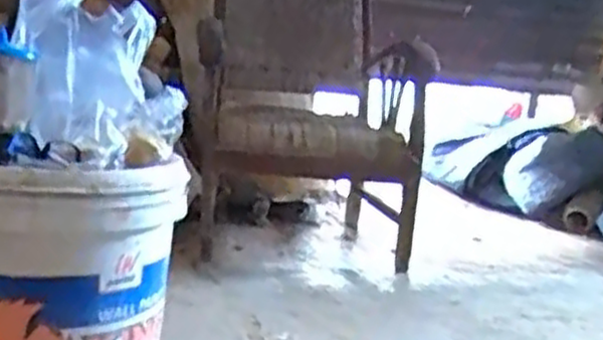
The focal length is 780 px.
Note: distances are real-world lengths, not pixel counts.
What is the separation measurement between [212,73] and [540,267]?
3.313 ft

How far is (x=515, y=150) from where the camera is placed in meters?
2.691

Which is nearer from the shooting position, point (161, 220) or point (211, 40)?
point (161, 220)

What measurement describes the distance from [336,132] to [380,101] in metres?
0.404

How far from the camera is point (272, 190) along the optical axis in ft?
7.867

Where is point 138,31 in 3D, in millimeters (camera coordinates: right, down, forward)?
(-183, -155, 882)

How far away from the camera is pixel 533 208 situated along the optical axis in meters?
2.522

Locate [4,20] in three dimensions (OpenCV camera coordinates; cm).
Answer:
(-77.6, -39.0, 207.2)

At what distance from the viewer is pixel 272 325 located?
1.467m

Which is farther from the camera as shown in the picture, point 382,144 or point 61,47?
point 382,144

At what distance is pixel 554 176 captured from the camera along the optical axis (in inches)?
94.66

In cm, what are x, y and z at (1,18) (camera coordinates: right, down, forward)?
(-77.6, -39.2, 205.4)

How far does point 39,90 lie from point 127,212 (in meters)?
0.189

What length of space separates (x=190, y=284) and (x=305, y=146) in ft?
1.322

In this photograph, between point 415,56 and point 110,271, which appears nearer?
point 110,271

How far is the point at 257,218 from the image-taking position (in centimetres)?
223.6

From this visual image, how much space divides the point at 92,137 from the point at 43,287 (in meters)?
0.177

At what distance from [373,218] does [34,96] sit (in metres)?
1.424

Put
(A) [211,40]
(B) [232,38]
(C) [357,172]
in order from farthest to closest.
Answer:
(B) [232,38] > (A) [211,40] > (C) [357,172]

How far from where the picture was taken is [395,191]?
1.898 metres

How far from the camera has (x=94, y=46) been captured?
0.900 metres

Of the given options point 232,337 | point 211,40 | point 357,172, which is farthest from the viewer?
point 211,40

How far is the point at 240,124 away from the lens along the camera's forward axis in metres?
1.979
